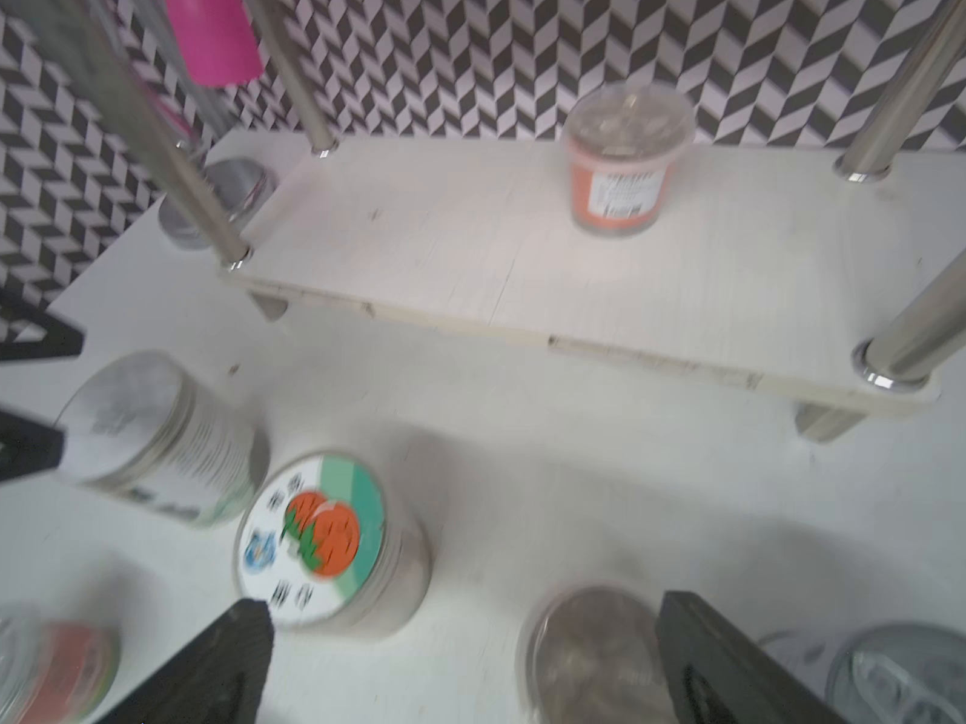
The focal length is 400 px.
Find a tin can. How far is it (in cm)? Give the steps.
Location: (160, 445)
Opposite edges: (140, 504), (187, 374)
Apparent span = √((187 - 140)² + (504 - 374)²) = 138 px
Actual span ≈ 8.2 cm
Distance = focal length × actual span / apparent span = 400 × 8.2 / 138 = 23.8 cm
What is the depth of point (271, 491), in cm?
21.1
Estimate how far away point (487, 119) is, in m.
0.51
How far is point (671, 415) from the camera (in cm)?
28.3
